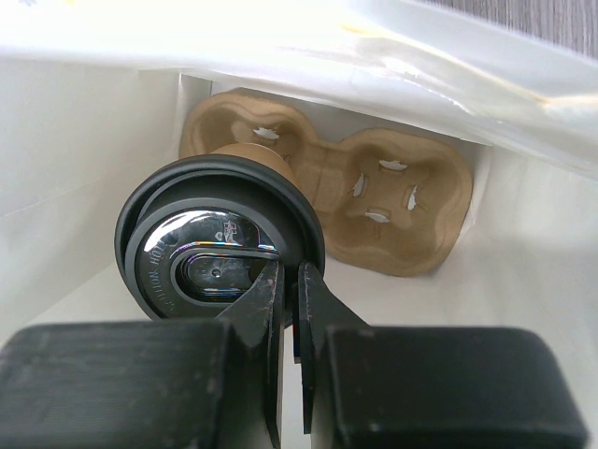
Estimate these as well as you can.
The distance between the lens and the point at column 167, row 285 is 147 mm.
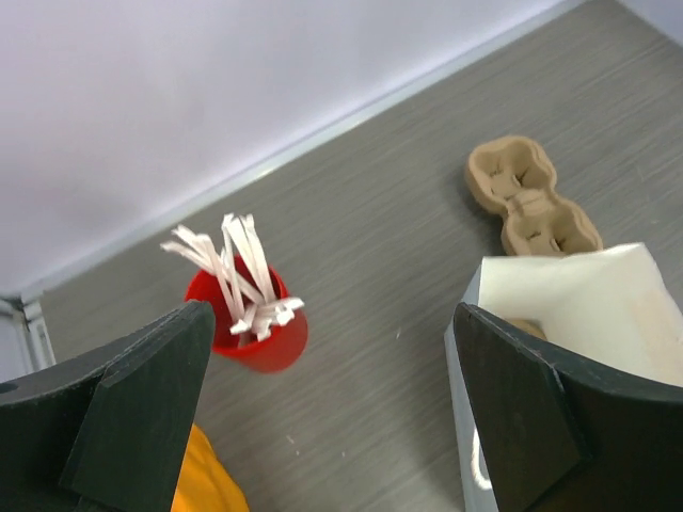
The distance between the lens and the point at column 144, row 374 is 95 mm.
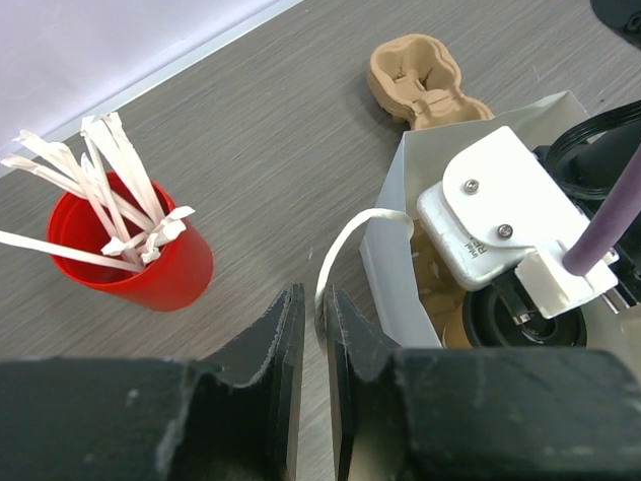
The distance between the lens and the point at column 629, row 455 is 29 mm.
